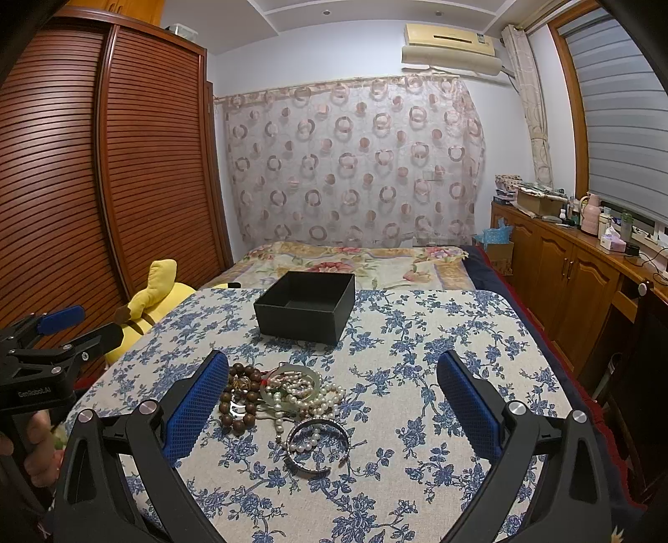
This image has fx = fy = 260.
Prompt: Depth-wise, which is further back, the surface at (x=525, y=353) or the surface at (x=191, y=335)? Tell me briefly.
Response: Farther: the surface at (x=191, y=335)

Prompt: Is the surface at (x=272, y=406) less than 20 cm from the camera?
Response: No

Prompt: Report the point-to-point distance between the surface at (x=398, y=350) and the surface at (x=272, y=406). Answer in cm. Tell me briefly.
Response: Looks like 18.0 cm.

